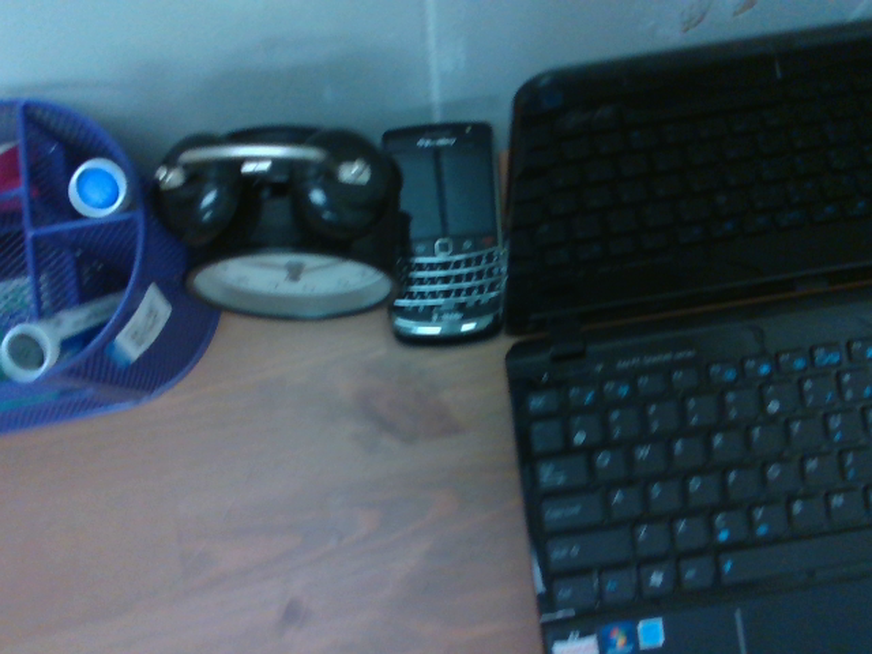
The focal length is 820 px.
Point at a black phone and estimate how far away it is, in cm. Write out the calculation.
Pixel: (444, 228)
Edges: (439, 125), (449, 340)
Apparent span = sqrt((449 - 439)**2 + (340 - 125)**2) = 215 px
Actual span ~ 11.0 cm
Depth = focal length * actual span / apparent span = 820 * 11.0 / 215 = 42.0 cm
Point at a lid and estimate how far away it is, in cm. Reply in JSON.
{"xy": [694, 177], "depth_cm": 40.4}
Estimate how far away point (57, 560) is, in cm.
40.9
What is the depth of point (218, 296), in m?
0.375
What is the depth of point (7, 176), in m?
0.366
